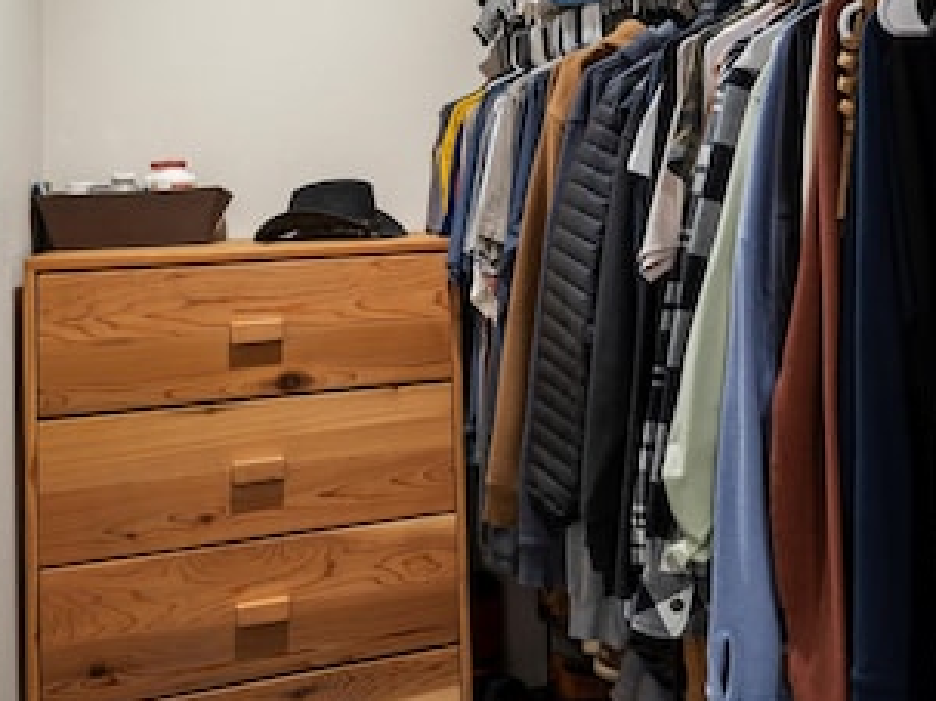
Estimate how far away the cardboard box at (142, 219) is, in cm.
181.5
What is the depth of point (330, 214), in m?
2.27
